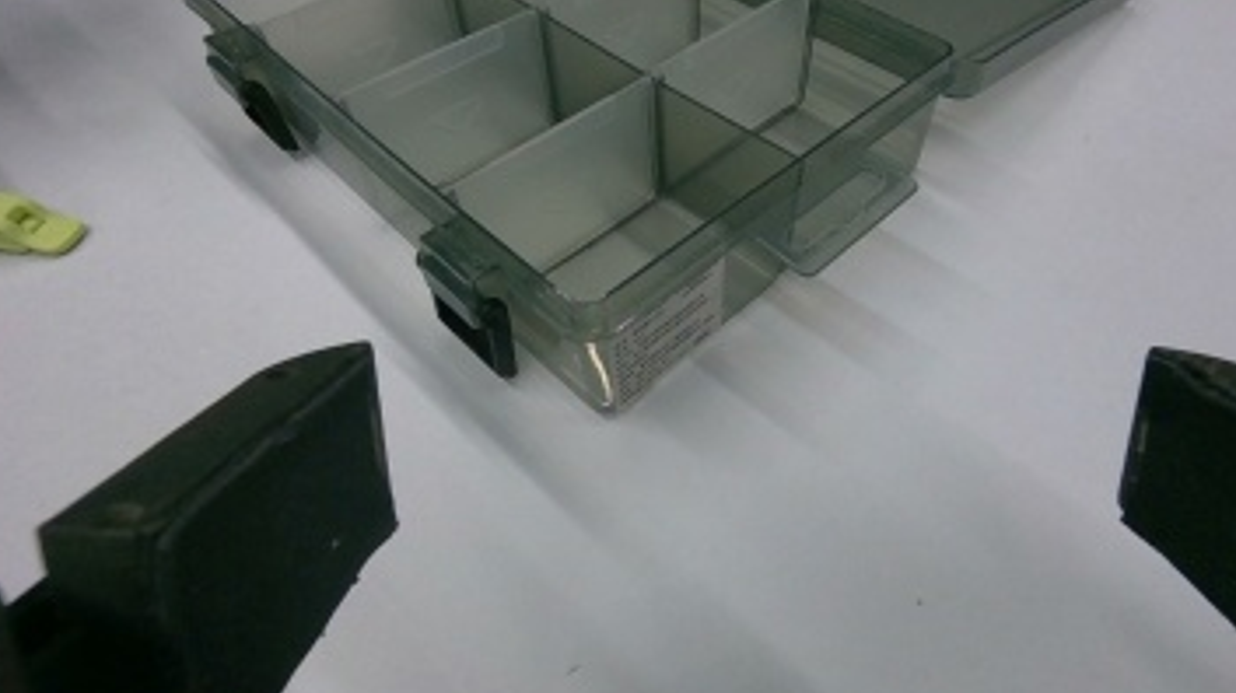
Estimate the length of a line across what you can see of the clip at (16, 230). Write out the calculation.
Physical span ≈ 1.7 cm
Endpoints: (15, 254), (18, 194)
Span in the image = sqrt((18 - 15)^2 + (254 - 194)^2) = 60 px
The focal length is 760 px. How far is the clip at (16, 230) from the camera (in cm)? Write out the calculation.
Distance from the camera = focal length * physical span / span in the image = 760 * 1.7 / 60 = 21.5 cm
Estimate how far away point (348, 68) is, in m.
0.235
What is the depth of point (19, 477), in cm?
16.9
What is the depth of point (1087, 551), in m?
0.156
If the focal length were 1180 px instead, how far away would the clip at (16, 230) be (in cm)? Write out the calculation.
Distance from the camera = focal length * physical span / span in the image = 1180 * 1.7 / 60 = 33.4 cm
